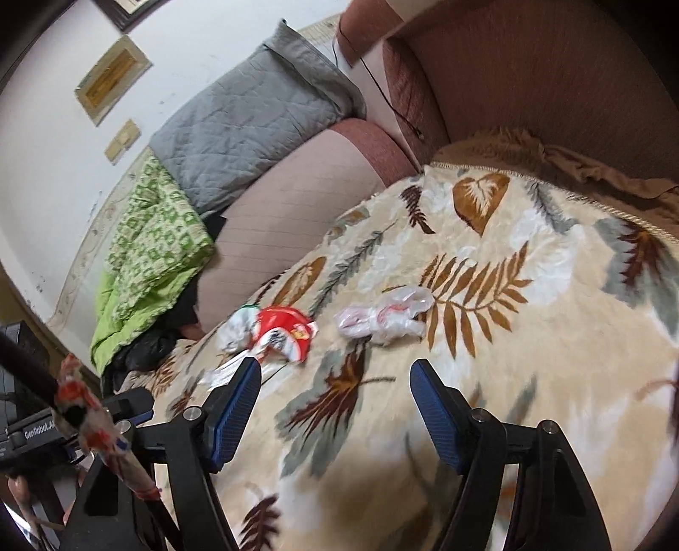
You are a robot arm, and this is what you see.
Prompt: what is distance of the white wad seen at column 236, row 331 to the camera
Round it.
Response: ~42 cm

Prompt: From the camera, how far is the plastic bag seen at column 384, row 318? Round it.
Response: ~23 cm

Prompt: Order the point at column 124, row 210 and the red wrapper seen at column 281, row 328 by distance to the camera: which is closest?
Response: the red wrapper seen at column 281, row 328

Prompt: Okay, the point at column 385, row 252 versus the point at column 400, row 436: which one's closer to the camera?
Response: the point at column 400, row 436

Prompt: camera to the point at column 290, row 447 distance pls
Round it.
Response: ~23 cm

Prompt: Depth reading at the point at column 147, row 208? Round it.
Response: ~67 cm

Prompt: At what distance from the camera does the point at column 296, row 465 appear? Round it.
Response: ~21 cm

